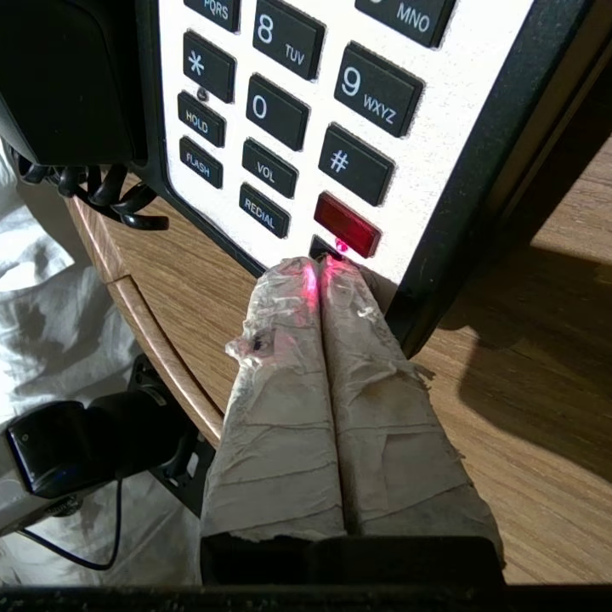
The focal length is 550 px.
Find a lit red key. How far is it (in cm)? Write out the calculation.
Position in the image: (347, 224)
Edges: (317, 204), (375, 247)
Span in the image = √((375 − 317)² + (247 − 204)²) = 72 px
Physical span ≈ 1.4 cm
Distance = focal length × physical span / span in the image = 550 × 1.4 / 72 = 10.7 cm
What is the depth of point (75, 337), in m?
0.69
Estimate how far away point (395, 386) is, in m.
0.09
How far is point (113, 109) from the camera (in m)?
0.14
